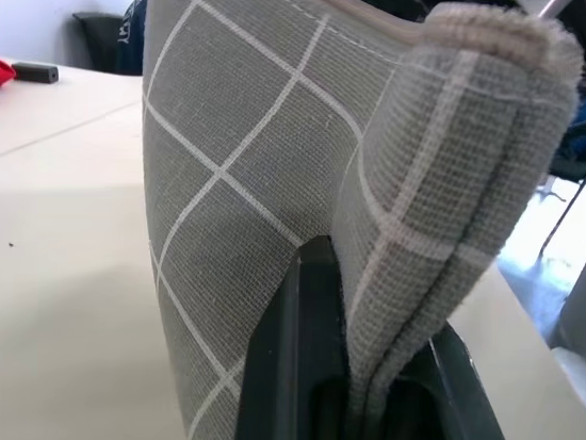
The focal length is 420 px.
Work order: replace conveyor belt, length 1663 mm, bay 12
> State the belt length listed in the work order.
1663 mm
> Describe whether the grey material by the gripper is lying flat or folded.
It is folded and bunched up at the gripper.
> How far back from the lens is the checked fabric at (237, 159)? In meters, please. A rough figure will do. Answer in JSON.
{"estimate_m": 0.10}
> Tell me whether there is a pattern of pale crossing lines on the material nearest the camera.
Yes, there is.
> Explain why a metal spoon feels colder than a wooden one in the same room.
Metal conducts heat away from your hand faster than wood does.
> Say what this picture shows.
A dark gripper is up against a grey checked piece of fabric above a pale tabletop, with a blurry room behind.
